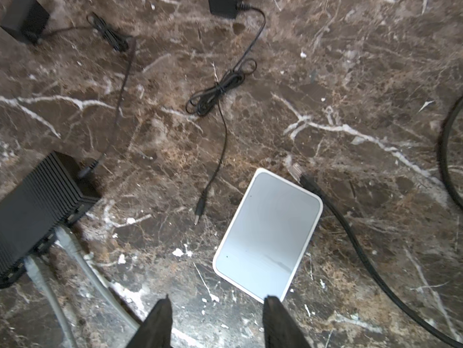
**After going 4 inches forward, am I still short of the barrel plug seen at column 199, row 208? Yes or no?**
yes

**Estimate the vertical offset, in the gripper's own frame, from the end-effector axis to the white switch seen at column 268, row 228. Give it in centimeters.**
down: 3.7 centimeters

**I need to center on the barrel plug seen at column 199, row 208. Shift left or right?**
left

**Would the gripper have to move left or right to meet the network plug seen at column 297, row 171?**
right

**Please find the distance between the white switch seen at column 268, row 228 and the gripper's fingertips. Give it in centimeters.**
11.9 centimeters

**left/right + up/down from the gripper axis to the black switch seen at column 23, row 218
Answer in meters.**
left: 0.205 meters / down: 0.045 meters

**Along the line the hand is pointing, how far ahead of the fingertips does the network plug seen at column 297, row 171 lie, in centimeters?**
14.8 centimeters

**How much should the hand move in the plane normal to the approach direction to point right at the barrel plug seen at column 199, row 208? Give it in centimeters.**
left: 1.8 centimeters / down: 3.8 centimeters

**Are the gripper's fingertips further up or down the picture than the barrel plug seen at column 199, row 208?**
down

